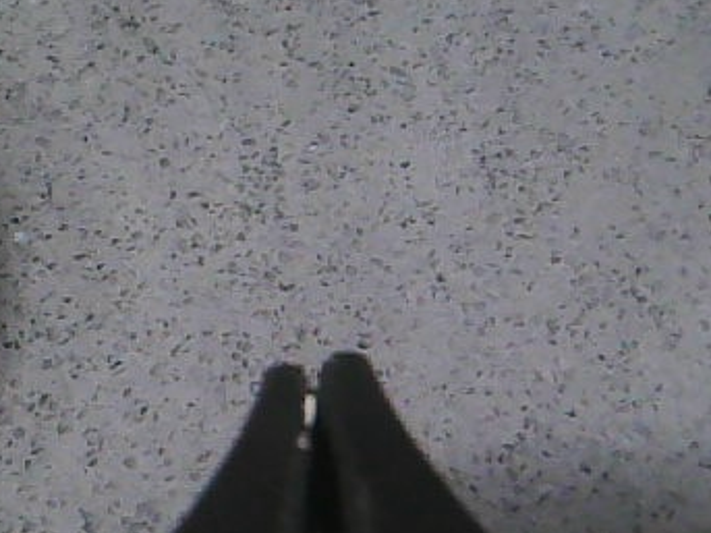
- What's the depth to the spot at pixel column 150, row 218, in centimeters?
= 27.9
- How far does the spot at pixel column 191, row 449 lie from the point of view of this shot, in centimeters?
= 24.8
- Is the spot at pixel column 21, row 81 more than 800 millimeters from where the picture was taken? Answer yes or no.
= no
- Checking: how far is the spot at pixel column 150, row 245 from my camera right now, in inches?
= 10.8
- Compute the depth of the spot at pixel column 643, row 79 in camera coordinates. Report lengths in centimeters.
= 30.2
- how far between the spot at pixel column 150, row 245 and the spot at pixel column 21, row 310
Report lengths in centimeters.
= 3.7
